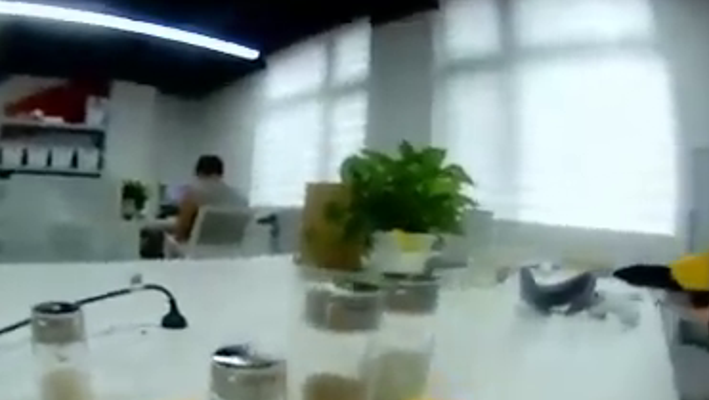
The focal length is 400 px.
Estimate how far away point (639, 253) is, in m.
1.66
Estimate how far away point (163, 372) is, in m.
0.38
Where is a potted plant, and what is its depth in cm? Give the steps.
Location: (411, 200)
Opposite edges: (359, 241), (447, 153)
Size in pixels = √((447 - 359)² + (241 - 153)²) = 124 px
Physical size ≈ 33.0 cm
Distance from the camera = focal length · physical size / size in pixels = 400 · 33.0 / 124 = 106.5 cm
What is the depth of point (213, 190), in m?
2.76
